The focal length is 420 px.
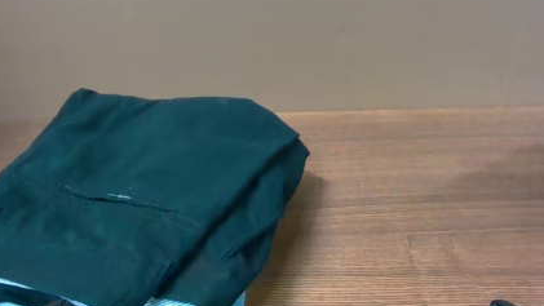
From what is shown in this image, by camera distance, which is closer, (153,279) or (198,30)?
(153,279)

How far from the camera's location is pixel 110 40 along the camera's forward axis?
23.38 inches

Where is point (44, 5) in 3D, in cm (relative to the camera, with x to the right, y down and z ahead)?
(-30.5, -19.7, 57.7)

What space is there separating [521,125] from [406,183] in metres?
0.219

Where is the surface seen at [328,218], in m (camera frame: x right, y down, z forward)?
(0.054, 0.063, 0.397)

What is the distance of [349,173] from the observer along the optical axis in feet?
1.525

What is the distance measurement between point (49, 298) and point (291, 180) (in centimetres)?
20.1

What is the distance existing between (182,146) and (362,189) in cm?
18.8

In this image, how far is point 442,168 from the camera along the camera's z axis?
460 mm

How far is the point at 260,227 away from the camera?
30.8 cm

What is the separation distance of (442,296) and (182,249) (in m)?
0.193

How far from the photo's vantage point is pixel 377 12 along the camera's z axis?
0.547 metres

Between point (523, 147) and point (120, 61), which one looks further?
point (120, 61)

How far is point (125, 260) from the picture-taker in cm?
26.5

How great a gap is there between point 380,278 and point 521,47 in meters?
0.413

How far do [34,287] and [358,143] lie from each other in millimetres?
383

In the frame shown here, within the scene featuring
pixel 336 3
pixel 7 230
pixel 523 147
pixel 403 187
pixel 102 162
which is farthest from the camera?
pixel 336 3

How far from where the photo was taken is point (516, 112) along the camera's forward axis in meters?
0.573

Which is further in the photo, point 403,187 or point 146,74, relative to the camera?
point 146,74

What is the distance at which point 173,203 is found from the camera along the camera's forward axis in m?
0.313

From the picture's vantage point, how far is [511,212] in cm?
38.6

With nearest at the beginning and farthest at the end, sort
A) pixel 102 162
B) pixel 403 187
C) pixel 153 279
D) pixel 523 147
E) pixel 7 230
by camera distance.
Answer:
pixel 153 279, pixel 7 230, pixel 102 162, pixel 403 187, pixel 523 147

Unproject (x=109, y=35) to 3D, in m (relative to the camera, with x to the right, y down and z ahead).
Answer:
(-0.224, -0.161, 0.590)
